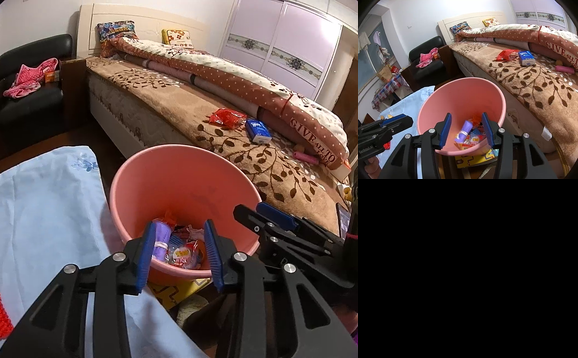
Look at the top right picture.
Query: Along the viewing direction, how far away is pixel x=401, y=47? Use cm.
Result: Close to 123.6 centimeters.
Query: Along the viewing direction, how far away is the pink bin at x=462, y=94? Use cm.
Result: Close to 29.0 centimeters.
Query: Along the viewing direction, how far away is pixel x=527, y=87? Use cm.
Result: Close to 19.5 centimeters.
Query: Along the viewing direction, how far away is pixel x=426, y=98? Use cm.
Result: Close to 31.1 centimeters.
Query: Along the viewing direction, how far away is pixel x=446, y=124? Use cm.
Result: Close to 9.4 centimeters.
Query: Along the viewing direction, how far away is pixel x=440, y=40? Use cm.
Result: Close to 142.9 centimeters.
